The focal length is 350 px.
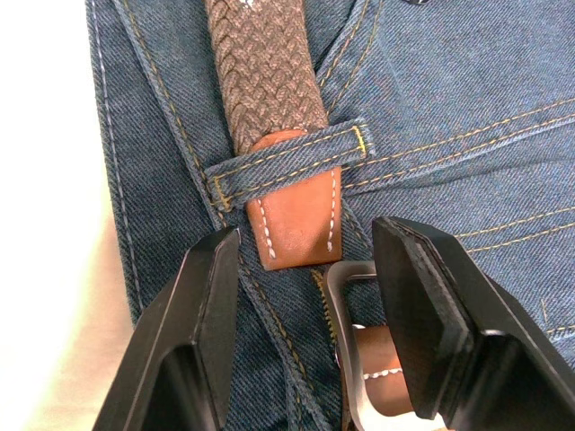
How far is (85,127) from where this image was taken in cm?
10.5

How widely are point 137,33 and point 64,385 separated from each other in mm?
102

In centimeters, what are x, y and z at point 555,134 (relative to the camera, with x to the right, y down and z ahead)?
(10.1, -2.9, 13.2)

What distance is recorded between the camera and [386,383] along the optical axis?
0.084 m

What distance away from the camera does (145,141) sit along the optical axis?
103 millimetres

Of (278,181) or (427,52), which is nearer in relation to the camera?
(278,181)

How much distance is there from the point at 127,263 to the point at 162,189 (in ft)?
0.074

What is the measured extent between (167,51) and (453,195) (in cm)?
10.1

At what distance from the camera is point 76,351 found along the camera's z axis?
0.306 ft

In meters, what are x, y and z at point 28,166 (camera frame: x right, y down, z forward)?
(-0.074, -0.013, 0.100)

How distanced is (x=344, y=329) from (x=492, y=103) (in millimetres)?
101

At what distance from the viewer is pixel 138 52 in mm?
105

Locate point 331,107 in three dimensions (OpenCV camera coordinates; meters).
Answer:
(0.014, -0.033, 0.114)

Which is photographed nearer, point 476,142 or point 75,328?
point 75,328

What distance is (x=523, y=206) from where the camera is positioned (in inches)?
4.66

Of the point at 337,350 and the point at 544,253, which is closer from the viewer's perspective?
the point at 337,350

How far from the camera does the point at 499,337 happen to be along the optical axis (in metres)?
0.055

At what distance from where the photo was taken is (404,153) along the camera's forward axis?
0.378ft

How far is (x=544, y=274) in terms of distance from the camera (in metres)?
0.114

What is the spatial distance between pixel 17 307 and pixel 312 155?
89 millimetres

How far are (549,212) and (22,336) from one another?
165 mm
